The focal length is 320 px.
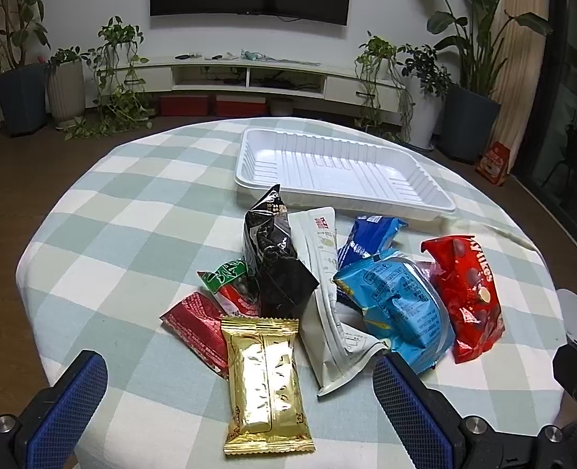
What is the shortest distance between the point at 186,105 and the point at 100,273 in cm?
204.9

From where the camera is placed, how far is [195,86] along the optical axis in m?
1.917

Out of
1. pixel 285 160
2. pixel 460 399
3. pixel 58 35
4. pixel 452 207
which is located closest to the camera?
pixel 460 399

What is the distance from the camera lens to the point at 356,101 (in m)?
1.969

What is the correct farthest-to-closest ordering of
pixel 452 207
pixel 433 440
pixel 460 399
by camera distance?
pixel 452 207 → pixel 460 399 → pixel 433 440

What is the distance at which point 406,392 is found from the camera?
8.2 centimetres

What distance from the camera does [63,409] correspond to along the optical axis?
2.38 inches

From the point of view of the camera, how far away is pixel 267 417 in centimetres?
15.8

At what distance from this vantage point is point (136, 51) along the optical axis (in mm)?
1731

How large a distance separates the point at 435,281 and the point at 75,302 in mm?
298

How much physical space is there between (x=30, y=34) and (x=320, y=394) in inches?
107.25

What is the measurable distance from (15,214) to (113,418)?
4.687ft

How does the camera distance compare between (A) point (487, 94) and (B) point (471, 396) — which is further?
(A) point (487, 94)

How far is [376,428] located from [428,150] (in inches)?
91.59

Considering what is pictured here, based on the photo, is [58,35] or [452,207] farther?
[58,35]

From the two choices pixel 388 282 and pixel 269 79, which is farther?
pixel 269 79

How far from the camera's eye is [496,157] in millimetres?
1906

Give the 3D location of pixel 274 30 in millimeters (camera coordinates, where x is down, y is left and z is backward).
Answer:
(-1415, 42, -1936)

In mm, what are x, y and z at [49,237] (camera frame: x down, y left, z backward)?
(-1, 240, -265)

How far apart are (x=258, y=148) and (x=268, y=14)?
1909 millimetres

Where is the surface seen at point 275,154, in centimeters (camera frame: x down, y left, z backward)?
(-12.1, 1.8, -48.3)

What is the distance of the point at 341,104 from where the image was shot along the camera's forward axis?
6.969 feet

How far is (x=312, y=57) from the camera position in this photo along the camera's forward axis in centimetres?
206.2
